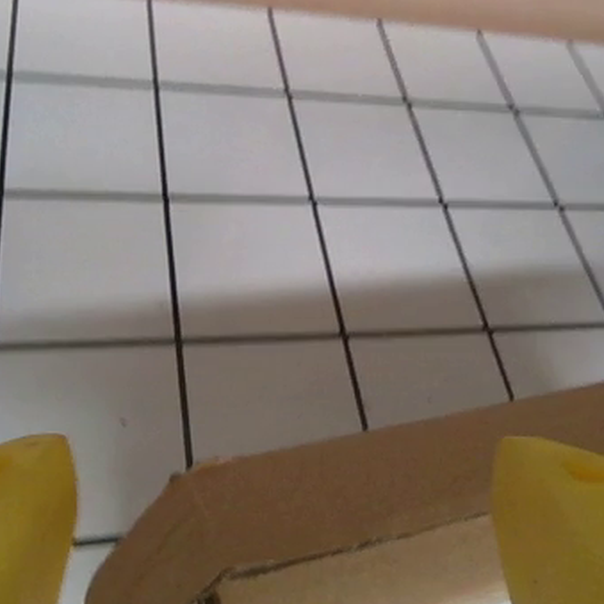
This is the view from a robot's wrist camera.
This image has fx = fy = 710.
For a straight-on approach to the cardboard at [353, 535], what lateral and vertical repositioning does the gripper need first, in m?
right by 0.02, then down by 0.07
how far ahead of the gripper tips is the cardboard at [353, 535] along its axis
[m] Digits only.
0.05
